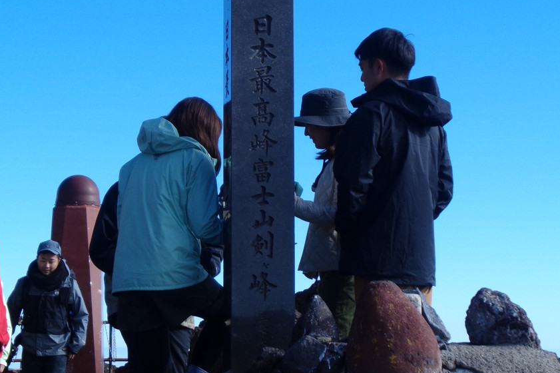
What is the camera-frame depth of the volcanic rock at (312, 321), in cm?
432.0
